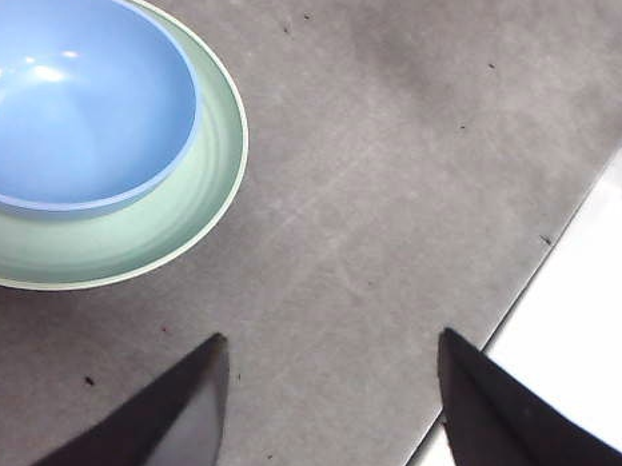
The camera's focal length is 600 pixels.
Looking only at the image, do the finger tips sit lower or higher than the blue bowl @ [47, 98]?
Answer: lower
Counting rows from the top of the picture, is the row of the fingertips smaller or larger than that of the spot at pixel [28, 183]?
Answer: larger
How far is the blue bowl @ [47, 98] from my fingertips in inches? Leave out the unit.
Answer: 10.9
